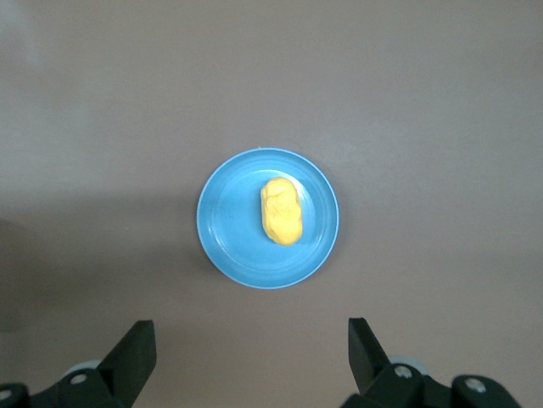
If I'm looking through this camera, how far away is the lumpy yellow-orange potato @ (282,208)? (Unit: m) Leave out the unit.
0.424
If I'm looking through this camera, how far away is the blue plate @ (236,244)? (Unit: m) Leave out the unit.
0.474
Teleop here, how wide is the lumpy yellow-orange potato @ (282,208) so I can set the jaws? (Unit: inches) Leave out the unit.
2.0
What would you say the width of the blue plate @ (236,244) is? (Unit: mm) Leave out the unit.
198
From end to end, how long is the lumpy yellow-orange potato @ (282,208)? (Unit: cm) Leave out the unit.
8.8
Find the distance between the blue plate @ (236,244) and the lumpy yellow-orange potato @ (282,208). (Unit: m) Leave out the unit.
0.097
